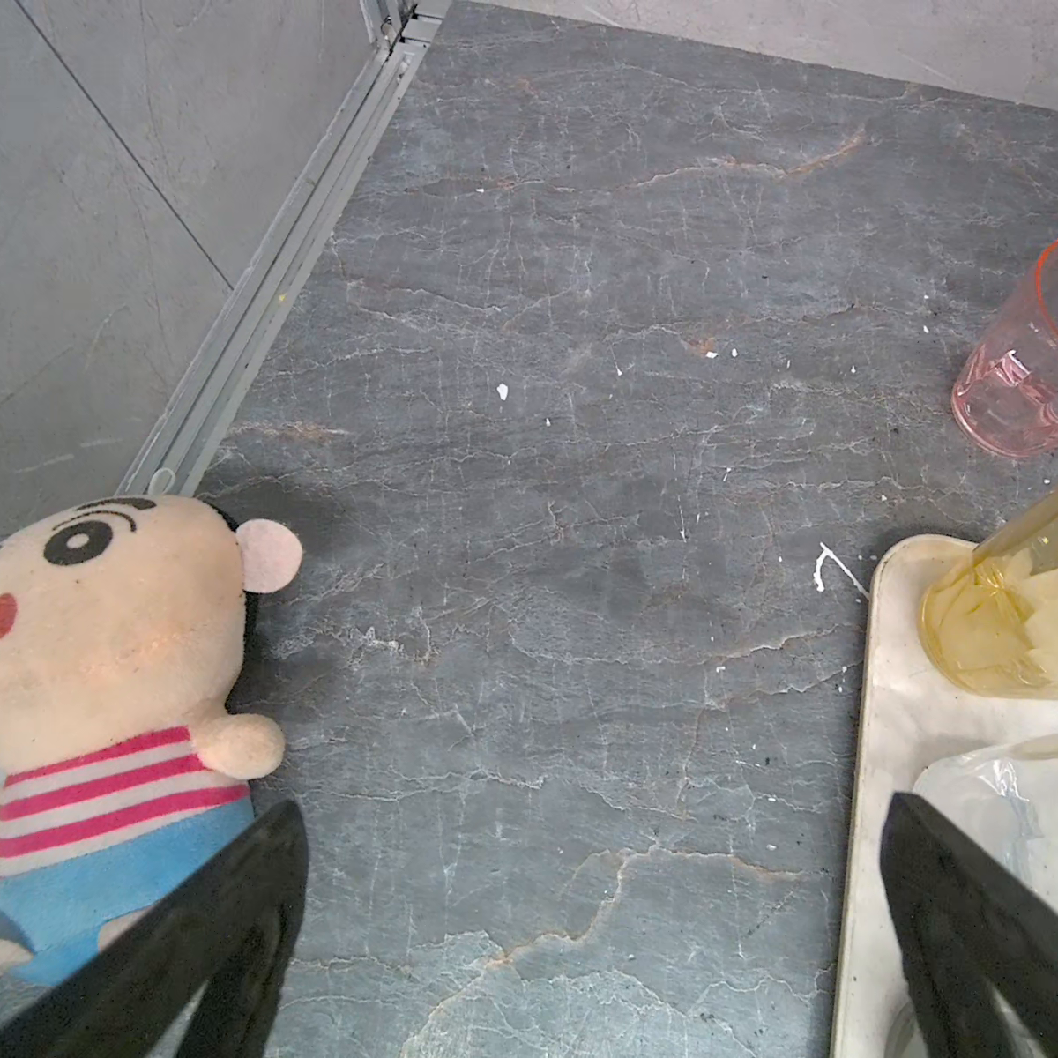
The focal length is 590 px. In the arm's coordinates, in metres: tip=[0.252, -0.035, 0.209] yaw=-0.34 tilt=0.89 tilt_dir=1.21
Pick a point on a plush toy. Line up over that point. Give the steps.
Plush toy: pixel (66, 663)
Where the gripper would land: (590, 810)
Offset right in the picture ≈ -0.188 m
Offset up in the picture ≈ 0.047 m
Picture right, in the arm's axes = (cos(yaw), sin(yaw)) = (cos(-0.34), sin(-0.34)) = (0.943, -0.333)
Picture up, in the arm's axes = (-sin(yaw), cos(yaw)) = (0.333, 0.943)
Move = offset right × picture right + offset up × picture up = -0.188 × (0.943, -0.333) + 0.047 × (0.333, 0.943) = (-0.162, 0.107) m
Goal = tip + move = (0.252, -0.035) + (-0.162, 0.107) = (0.090, 0.072) m
Length of the move = √((-0.162)² + 0.107²) = 0.194 m
Lined up already (within 0.02 m)? 0.194 ≥ 0.02, so no
